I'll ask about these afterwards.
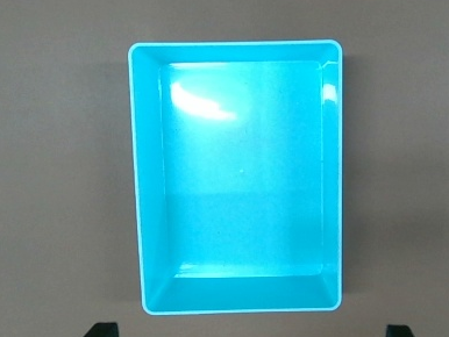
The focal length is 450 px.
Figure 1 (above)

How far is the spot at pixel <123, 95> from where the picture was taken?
Roughly 63.0 centimetres.
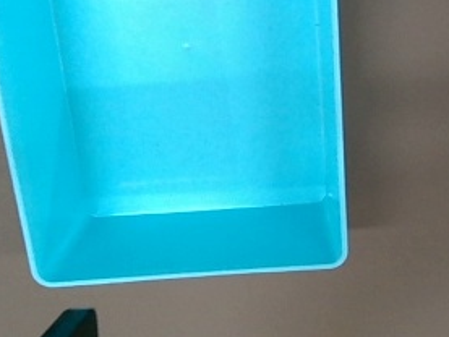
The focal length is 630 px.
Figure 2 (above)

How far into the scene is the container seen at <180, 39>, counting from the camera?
Roughly 53.5 centimetres.
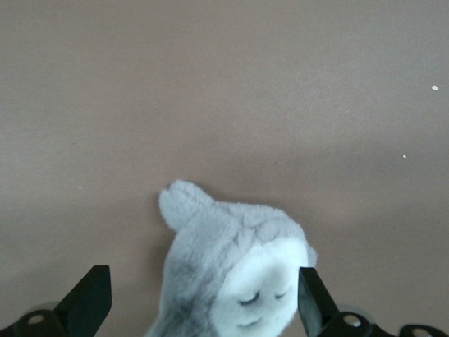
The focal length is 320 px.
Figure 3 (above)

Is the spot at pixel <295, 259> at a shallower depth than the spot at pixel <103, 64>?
Yes.
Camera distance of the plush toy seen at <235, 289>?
Roughly 14.6 centimetres.
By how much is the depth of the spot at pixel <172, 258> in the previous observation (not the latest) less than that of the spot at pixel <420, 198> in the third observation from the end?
8.3 centimetres.
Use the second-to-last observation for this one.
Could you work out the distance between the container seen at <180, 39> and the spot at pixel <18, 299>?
Roughly 29.7 centimetres.
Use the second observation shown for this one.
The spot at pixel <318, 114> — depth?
Roughly 54.8 centimetres.
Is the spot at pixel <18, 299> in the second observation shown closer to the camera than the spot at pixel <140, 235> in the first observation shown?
No.
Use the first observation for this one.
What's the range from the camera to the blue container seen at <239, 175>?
Roughly 62.8 centimetres.
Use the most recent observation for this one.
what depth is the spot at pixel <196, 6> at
Roughly 21.1 centimetres.
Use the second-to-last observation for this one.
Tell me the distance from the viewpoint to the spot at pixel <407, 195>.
Roughly 56.7 centimetres.
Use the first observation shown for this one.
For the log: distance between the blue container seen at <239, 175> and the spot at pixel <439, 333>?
Roughly 37.5 centimetres.
